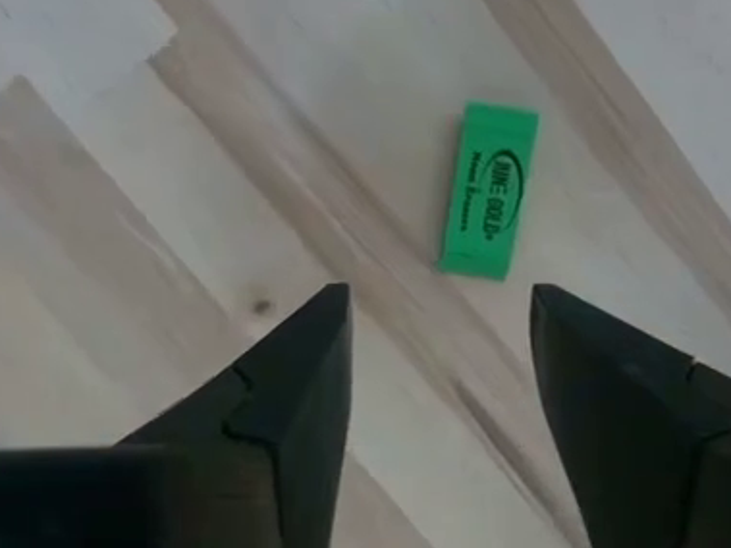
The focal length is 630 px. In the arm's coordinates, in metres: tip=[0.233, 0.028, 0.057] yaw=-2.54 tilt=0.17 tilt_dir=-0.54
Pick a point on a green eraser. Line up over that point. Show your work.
Green eraser: pixel (487, 190)
Spot straight below the gripper: (454, 223)
Error right in the picture ≈ 0.008 m
Error up in the picture ≈ 0.009 m
Picture right, in the arm's axes = (cos(yaw), sin(yaw)) = (cos(-2.54), sin(-2.54)) = (-0.824, -0.566)
Picture up, in the arm's axes = (-sin(yaw), cos(yaw)) = (0.566, -0.824)
Move = error right × picture right + error up × picture up = 0.008 × (-0.824, -0.566) + 0.009 × (0.566, -0.824) = (-0.001, -0.012) m
Goal = tip + move = (0.233, 0.028) + (-0.001, -0.012) = (0.232, 0.016) m
Length of the move = √((-0.001)² + (-0.012)²) = 0.012 m
Lined up before the move (within 0.02 m)? 0.012 < 0.02, so yes
